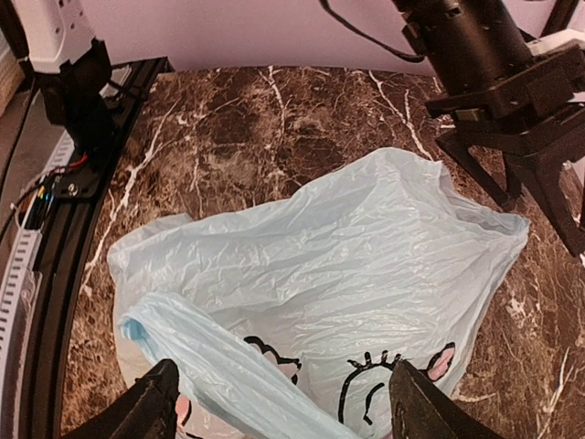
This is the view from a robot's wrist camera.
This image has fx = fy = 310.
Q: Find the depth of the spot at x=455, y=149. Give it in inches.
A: 7.5in.
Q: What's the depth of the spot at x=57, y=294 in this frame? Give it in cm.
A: 26.5cm.
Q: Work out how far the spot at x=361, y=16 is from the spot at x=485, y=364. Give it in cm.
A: 50.3cm.
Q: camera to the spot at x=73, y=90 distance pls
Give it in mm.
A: 257mm.
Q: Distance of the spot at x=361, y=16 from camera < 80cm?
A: Yes.
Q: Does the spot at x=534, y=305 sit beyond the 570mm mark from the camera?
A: No.
